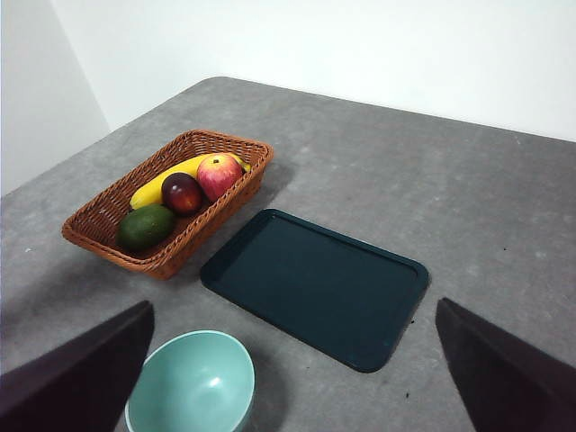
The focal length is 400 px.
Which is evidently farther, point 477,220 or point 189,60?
point 189,60

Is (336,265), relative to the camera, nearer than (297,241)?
Yes

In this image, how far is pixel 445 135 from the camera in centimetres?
73.1

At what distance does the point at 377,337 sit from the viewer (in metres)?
0.446

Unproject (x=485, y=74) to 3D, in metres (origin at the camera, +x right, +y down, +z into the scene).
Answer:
(0.323, -0.239, 0.694)

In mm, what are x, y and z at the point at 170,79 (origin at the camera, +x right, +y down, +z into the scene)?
(-351, -381, 1148)

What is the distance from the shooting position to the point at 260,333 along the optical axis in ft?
1.544

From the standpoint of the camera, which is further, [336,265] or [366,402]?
[336,265]

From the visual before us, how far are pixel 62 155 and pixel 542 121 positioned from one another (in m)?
1.390

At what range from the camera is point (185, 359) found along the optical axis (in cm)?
41.6

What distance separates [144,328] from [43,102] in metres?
1.426

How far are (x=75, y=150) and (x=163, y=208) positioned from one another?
1.019 m

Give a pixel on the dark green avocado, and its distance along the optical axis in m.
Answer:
[146,228], 0.566 m

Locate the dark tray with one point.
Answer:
[315, 283]

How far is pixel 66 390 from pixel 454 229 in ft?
1.781

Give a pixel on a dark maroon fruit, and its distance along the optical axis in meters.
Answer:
(181, 191), 0.594 meters

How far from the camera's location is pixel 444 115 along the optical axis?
78.0 cm

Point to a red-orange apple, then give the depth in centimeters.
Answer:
(217, 174), 59.8 centimeters

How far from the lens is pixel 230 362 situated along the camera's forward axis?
41.0 centimetres

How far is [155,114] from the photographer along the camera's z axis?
92.2 centimetres

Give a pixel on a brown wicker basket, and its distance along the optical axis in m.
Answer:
(193,244), 0.561 m

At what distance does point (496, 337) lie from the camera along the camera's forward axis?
0.314 ft

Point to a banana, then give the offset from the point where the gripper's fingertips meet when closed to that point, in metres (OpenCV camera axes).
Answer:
[148, 193], offset (-0.225, -0.063, 0.500)
